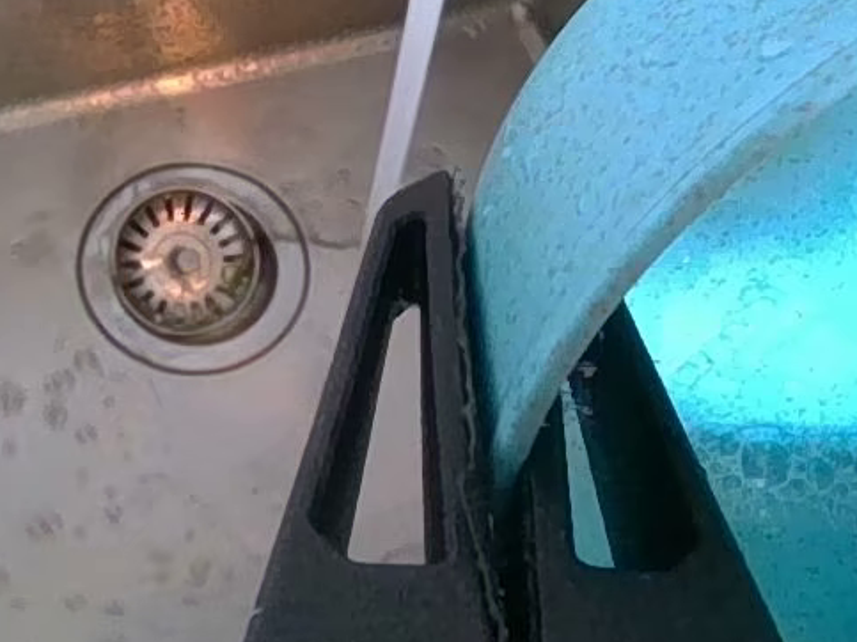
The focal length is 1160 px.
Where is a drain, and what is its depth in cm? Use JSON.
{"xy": [188, 265], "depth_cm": 62.3}
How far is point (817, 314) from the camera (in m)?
0.160
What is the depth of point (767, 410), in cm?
16.3
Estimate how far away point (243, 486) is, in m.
0.579
